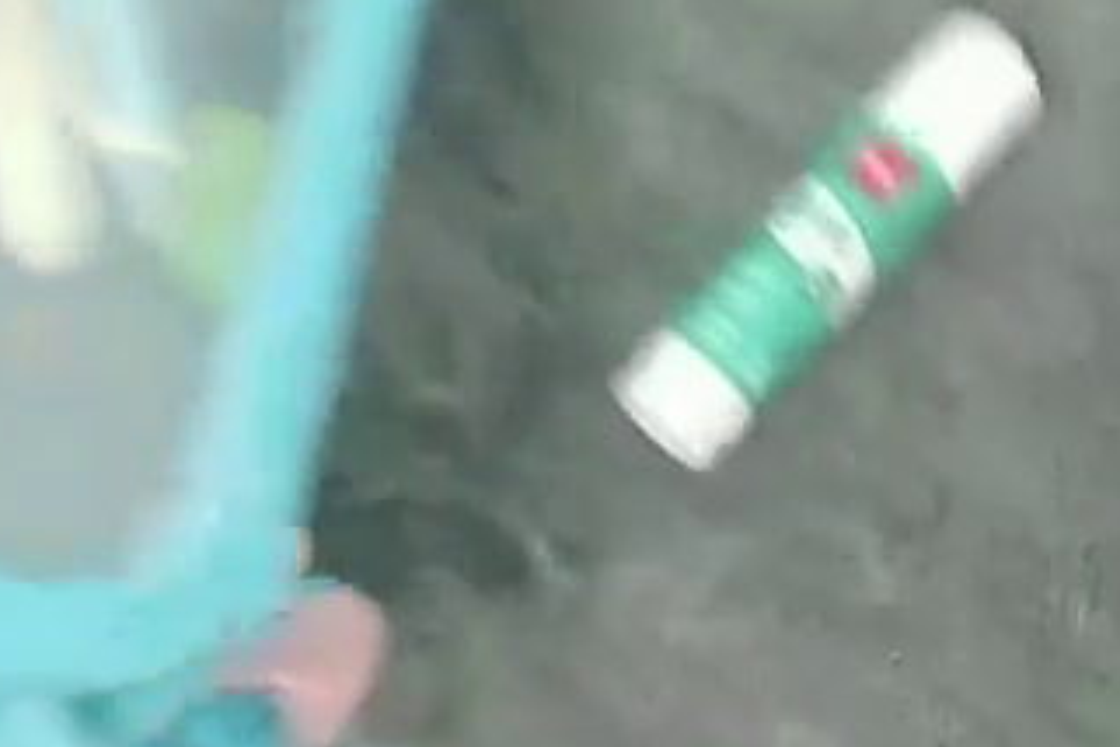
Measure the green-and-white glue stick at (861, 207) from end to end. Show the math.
Actual span ~ 9.6 cm
Edge pixels: (653, 435), (1013, 41)
Span in the image = sqrt((1013 - 653)**2 + (435 - 41)**2) = 534 px
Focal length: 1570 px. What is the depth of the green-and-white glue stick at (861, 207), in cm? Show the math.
Distance from the camera = focal length * actual span / span in the image = 1570 * 9.6 / 534 = 28.2 cm
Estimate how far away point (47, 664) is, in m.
0.170
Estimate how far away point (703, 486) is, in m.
0.269
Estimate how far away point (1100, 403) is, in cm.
27.2
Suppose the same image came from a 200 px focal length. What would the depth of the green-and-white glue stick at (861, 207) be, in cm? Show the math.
Distance from the camera = focal length * actual span / span in the image = 200 * 9.6 / 534 = 3.6 cm
